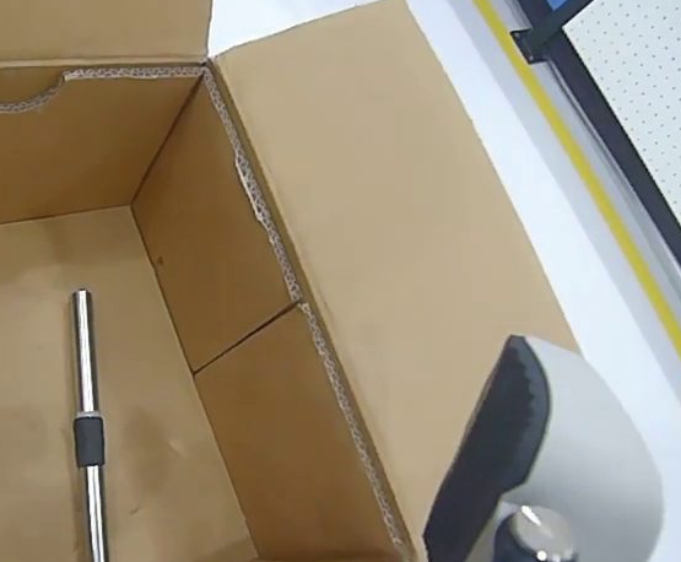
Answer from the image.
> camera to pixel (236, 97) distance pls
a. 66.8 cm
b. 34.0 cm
b. 34.0 cm
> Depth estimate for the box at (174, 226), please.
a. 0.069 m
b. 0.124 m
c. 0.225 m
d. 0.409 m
d. 0.409 m
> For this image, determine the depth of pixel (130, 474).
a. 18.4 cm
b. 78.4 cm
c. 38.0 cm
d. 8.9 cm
c. 38.0 cm
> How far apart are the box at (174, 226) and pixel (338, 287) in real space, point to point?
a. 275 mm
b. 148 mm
b. 148 mm
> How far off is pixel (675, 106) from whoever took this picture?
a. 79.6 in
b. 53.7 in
a. 79.6 in
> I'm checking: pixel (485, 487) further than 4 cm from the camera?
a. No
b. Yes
b. Yes
